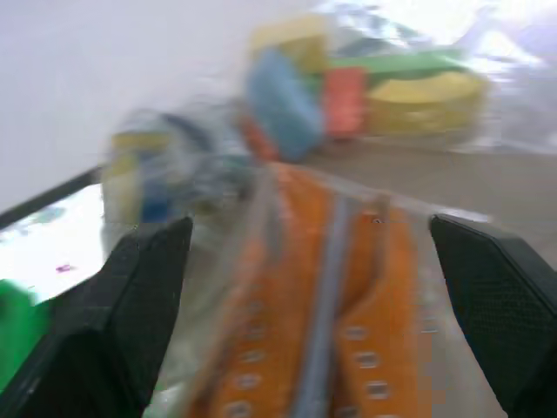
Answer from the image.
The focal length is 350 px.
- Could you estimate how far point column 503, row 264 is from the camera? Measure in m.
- Estimated at 0.069 meters.
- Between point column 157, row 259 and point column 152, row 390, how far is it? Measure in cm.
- roughly 2.7 centimeters
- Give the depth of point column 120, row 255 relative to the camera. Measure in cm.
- Roughly 6.9 centimeters.
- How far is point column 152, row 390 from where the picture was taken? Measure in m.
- 0.071 meters or so.
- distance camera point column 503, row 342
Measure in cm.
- Looks like 6.8 centimeters.
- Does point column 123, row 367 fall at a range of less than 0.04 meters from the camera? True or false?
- false
